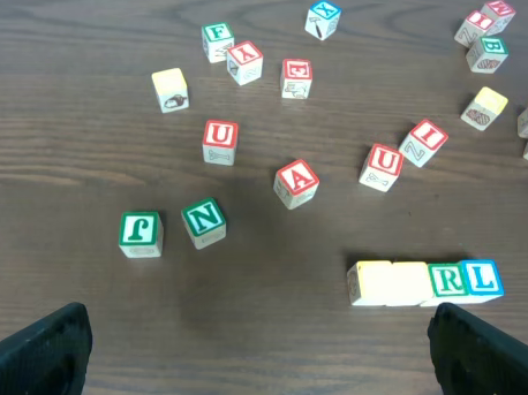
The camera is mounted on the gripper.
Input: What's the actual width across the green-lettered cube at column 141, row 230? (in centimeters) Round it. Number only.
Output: 3
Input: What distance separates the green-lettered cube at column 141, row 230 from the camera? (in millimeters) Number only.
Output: 304
